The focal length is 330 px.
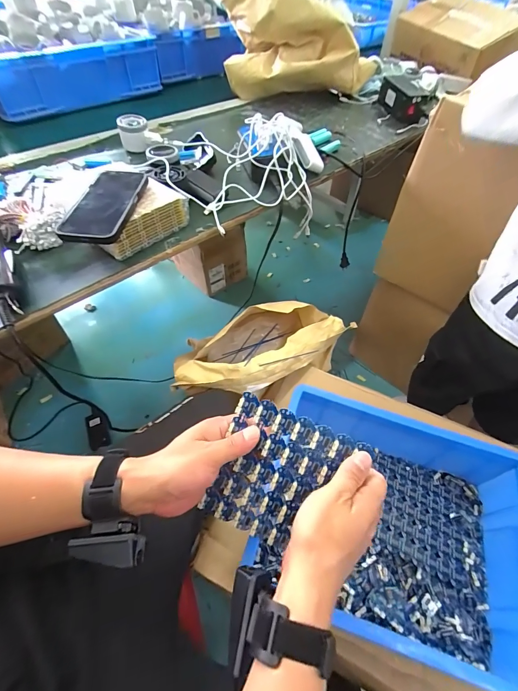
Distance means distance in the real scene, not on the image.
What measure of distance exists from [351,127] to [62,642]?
3.525 ft

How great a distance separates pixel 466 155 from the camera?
0.61 meters

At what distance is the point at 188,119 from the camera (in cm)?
79.8

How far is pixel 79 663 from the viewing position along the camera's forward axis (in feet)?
1.19

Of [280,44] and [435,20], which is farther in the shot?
[435,20]

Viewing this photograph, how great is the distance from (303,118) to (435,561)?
1.01 m

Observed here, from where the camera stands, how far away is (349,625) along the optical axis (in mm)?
402

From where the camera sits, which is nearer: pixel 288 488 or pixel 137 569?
pixel 288 488

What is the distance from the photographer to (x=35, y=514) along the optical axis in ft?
1.09

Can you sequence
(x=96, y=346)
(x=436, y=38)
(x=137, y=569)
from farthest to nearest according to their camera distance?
(x=96, y=346), (x=436, y=38), (x=137, y=569)

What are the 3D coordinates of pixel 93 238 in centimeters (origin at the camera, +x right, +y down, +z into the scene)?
(-21.2, -14.0, 43.5)

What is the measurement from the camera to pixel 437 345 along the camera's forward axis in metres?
0.76

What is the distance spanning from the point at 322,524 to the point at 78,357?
4.003 ft

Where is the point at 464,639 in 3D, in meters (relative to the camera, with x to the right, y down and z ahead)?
(0.303, 0.427, 0.489)

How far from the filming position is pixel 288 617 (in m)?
0.26

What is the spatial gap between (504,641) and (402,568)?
0.15 metres

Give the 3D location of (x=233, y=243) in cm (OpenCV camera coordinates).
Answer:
(-9.5, -41.3, 130.7)

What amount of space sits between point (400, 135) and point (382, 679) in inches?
41.86

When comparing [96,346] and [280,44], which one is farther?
[96,346]

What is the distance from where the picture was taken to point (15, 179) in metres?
0.62

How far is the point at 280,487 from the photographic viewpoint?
14.43 inches

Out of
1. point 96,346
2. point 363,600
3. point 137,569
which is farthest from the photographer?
point 96,346

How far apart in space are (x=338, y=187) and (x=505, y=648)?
179.4cm
